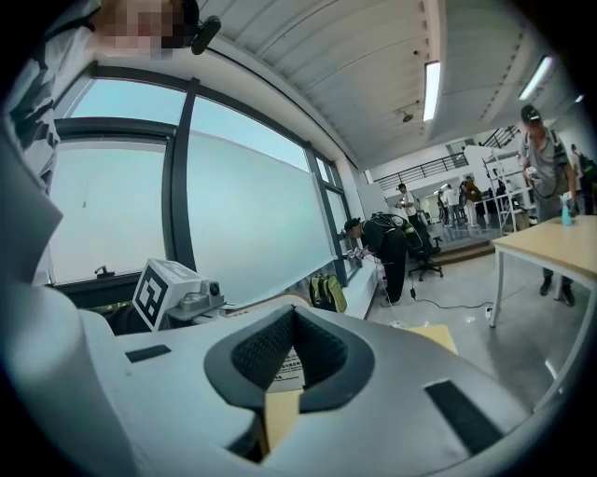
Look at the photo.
Input: Tell me how much more distant pixel (372, 267) is than pixel (201, 197). Use feet.
Output: 4.9 feet
Input: I need to know: is pixel (385, 134) nearer the camera than pixel (200, 190) is?
Output: No
Input: Is it pixel (362, 197) or pixel (385, 149) that's farther from the camera?
Output: Pixel (385, 149)
